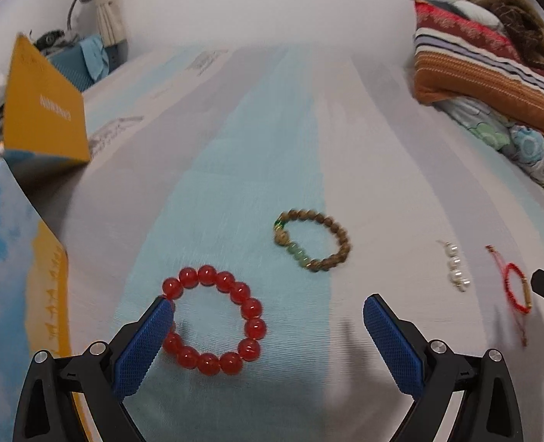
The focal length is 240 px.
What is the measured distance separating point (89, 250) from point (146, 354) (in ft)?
0.496

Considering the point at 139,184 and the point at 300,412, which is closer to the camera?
the point at 300,412

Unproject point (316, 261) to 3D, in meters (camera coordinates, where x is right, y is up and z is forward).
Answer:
(0.032, -0.029, 0.166)

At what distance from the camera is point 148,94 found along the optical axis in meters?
0.500

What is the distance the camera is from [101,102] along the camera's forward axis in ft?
1.618

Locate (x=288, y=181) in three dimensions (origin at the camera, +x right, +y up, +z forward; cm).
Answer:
(1.7, 4.0, 24.0)

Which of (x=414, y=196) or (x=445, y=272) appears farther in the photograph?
(x=414, y=196)

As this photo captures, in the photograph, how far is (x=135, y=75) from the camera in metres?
0.625

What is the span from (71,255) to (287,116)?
0.362 meters

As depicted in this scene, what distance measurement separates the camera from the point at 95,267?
158 millimetres

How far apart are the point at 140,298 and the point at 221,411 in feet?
0.312

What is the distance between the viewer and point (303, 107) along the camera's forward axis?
1.329 feet

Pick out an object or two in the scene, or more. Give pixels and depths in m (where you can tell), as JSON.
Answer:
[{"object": "bed sheet", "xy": [254, 144], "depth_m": 0.295}, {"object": "wooden bead bracelet", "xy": [313, 240]}, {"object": "red bead bracelet", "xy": [213, 321]}, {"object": "pearl strand", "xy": [456, 267]}, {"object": "open yellow-and-blue box", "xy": [11, 275]}]

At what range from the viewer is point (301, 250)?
0.566 ft

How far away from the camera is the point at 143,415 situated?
9.2 cm

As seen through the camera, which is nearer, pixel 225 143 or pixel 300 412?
pixel 300 412

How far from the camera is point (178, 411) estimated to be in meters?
0.098

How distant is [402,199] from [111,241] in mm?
294
